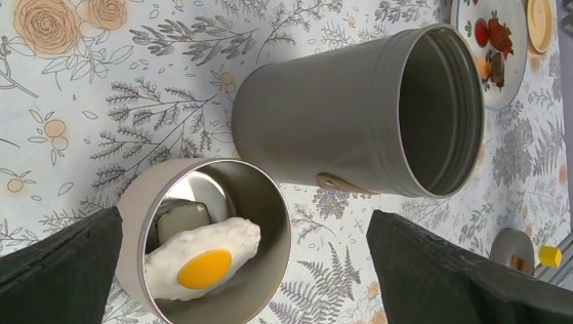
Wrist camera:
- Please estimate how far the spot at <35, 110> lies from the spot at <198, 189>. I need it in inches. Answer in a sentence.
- They're about 5.0 inches apart.
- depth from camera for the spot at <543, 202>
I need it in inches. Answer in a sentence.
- The spot at <543, 202> sits about 31.7 inches away.
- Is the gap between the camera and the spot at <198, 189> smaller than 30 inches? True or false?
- True.
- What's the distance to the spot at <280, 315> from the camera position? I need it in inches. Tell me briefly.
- Depth: 15.8 inches.
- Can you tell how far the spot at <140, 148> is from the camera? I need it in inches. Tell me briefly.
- Maybe 12.1 inches.
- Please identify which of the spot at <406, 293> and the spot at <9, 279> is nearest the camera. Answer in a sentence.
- The closer one is the spot at <9, 279>.
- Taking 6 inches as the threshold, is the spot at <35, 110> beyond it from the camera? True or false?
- True.
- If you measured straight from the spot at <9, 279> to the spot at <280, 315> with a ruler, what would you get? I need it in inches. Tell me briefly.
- Close to 13.5 inches.
